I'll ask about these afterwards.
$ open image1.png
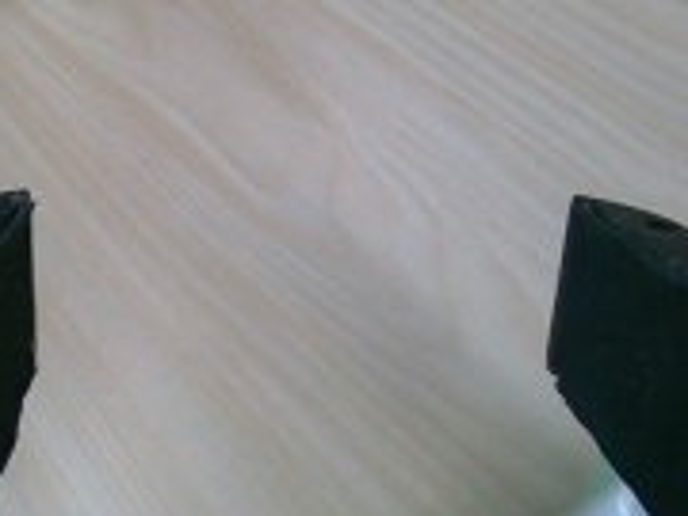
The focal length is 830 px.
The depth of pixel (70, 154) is 10.3 in.
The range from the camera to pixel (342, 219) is 9.2 in.
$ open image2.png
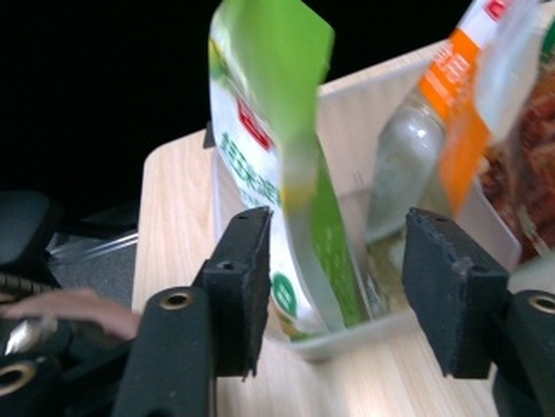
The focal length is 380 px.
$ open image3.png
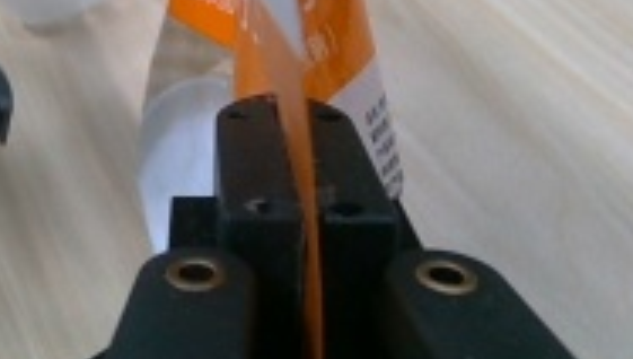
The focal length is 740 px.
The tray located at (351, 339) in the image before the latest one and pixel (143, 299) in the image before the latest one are 7.4 in apart.
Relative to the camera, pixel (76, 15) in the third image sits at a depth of 12.0 in.
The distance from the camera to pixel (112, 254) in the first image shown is 9.5 in.
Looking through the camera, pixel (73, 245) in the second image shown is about 53.4 in away.
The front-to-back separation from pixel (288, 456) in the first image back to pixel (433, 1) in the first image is 2.2 in.
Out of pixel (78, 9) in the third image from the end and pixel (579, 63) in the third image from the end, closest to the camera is pixel (579, 63) in the third image from the end.
